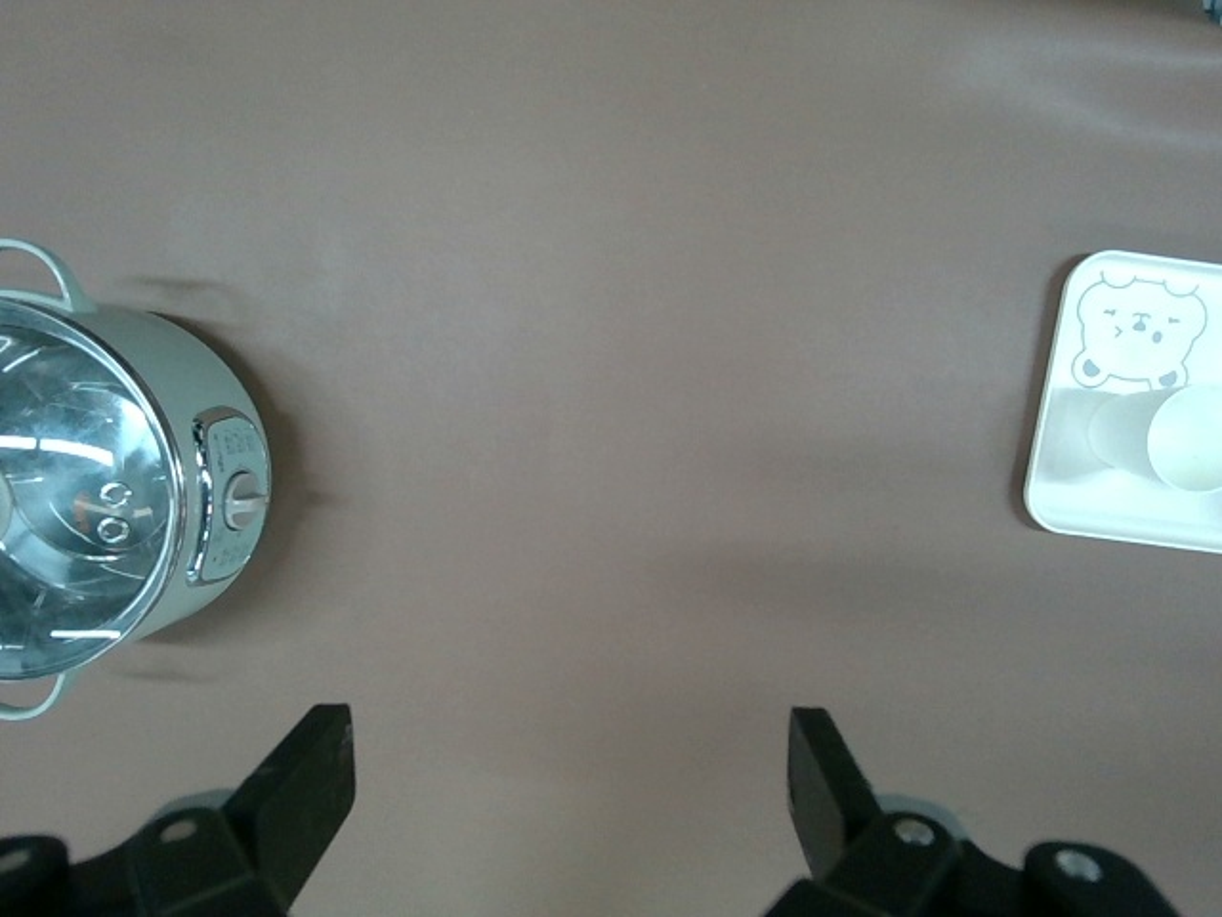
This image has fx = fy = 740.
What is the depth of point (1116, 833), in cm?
62.4
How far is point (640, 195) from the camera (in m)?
0.563
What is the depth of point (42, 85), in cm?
55.2
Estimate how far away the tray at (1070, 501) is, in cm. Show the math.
Actual size ≈ 22.1 cm
Edges: (1119, 539), (1155, 257)
Apparent size = sqrt((1155 - 1119)^2 + (539 - 257)^2) = 284 px
Distance = focal length * actual size / apparent size = 740 * 22.1 / 284 = 57.6 cm
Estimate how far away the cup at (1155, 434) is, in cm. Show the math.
Actual size ≈ 6.8 cm
Edges: (1155, 392), (1155, 478)
Apparent size = 478 - 392 = 86 px
Distance = focal length * actual size / apparent size = 740 * 6.8 / 86 = 58.5 cm
